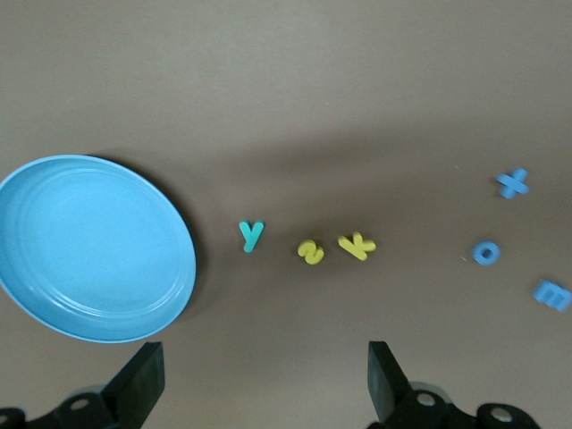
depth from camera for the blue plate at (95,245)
approximately 0.344 m
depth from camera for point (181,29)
approximately 0.290 m
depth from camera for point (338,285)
approximately 0.369 m
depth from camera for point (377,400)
approximately 0.133 m
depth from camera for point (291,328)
approximately 0.385 m
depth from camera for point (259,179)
approximately 0.331 m
